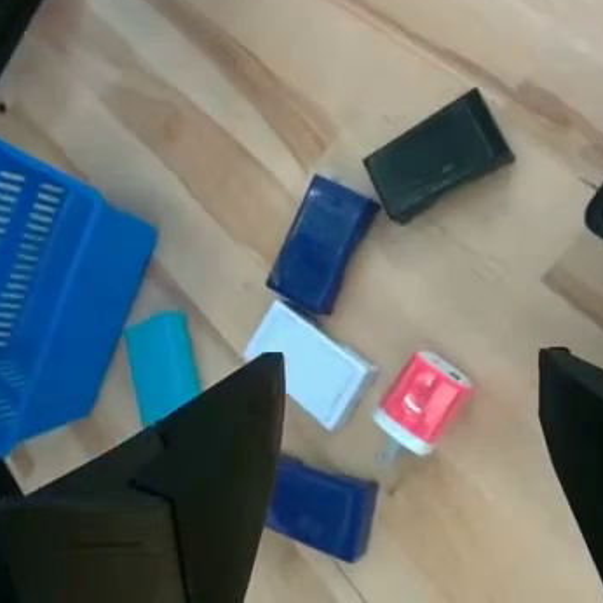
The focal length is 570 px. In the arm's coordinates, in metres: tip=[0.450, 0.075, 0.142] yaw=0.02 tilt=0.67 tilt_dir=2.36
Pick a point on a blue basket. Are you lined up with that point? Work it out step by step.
Blue basket: at (46, 255)
Going straight down, the gripper lands at: (567, 366)
Error right in the image ≈ -0.329 m
Error up in the image ≈ 0.070 m
Image right, in the arm's axes = (cos(yaw), sin(yaw)) = (cos(0.02), sin(0.02)) = (1.000, 0.020)
Image up, in the arm's axes = (-sin(yaw), cos(yaw)) = (-0.020, 1.000)
Move = error right × image right + error up × image up = -0.329 × (1.000, 0.020) + 0.070 × (-0.020, 1.000) = (-0.330, 0.063) m
New position = tip + move = (0.450, 0.075) + (-0.330, 0.063) = (0.120, 0.138) m
Length of the move = √((-0.330)² + 0.063²) = 0.336 m
Lined up (within 0.02 m)? 0.336 ≥ 0.02, so no
